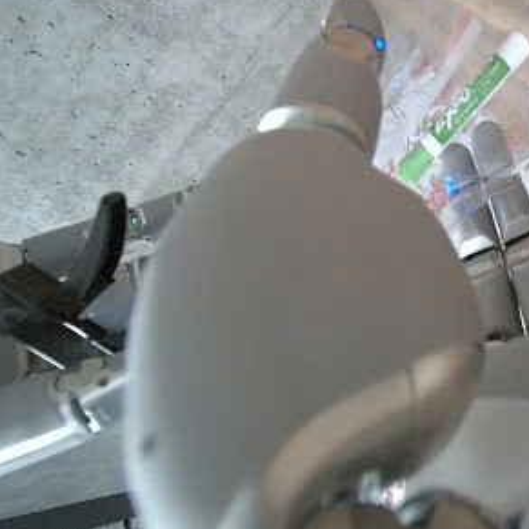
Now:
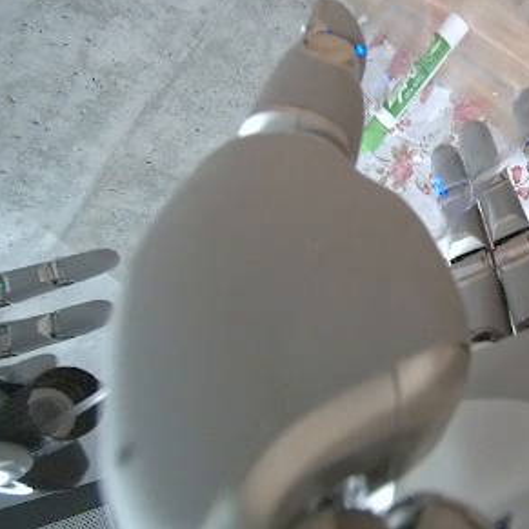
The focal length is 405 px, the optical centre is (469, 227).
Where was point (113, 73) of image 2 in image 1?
[169, 93]
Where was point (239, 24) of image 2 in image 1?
[291, 51]
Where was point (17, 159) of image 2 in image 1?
[73, 171]
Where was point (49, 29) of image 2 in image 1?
[115, 50]
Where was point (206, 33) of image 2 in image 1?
[259, 59]
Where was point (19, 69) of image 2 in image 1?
[83, 86]
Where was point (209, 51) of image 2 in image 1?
[261, 76]
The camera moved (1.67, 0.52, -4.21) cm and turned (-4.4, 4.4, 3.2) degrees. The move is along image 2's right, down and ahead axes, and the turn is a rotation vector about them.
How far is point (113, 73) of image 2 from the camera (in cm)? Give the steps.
Match in image 1: (169, 93)
Lens distortion: small, but non-square pixels can throw off triangulation
Depth ≈ 67.7 cm
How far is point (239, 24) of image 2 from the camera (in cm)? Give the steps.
Match in image 1: (291, 51)
Lens distortion: small, but non-square pixels can throw off triangulation
Depth ≈ 76.0 cm
